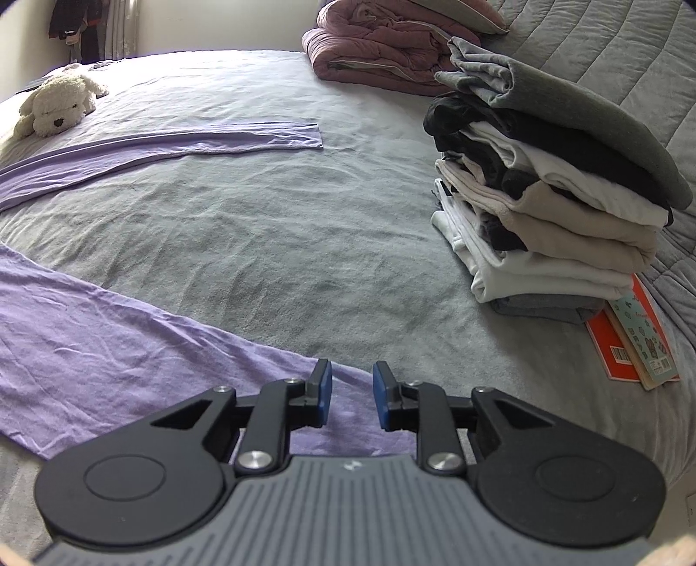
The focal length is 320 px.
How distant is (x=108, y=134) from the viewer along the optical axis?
1.185 feet

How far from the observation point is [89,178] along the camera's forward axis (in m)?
0.275

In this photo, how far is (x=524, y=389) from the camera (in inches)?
7.68

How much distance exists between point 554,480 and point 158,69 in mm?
1206

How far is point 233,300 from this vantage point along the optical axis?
0.673ft

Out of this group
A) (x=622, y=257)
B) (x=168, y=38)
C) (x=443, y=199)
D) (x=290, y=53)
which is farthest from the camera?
(x=168, y=38)

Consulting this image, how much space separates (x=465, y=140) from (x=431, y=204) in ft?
0.359

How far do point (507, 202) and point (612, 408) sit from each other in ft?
0.643

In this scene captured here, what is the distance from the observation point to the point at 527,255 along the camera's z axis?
8.10 inches

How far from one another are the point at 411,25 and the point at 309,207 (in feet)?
2.632

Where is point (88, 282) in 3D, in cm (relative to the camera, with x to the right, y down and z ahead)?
(-19.2, -0.5, 18.0)

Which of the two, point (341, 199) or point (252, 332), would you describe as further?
point (341, 199)

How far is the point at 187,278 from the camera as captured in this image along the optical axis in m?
0.208

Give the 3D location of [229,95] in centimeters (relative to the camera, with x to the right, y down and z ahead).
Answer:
(-24.2, -39.0, 53.7)

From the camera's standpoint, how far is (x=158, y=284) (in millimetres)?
201

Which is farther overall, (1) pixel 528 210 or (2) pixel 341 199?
(2) pixel 341 199

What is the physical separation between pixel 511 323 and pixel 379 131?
386 mm

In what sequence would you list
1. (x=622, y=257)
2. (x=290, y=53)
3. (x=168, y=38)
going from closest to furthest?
(x=622, y=257) → (x=290, y=53) → (x=168, y=38)

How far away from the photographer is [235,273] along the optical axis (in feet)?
0.716

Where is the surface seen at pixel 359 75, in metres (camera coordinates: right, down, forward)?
(0.025, -0.599, 0.768)

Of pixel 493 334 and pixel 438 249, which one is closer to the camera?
pixel 493 334

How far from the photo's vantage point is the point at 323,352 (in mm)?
192

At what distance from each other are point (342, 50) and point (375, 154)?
55.9cm
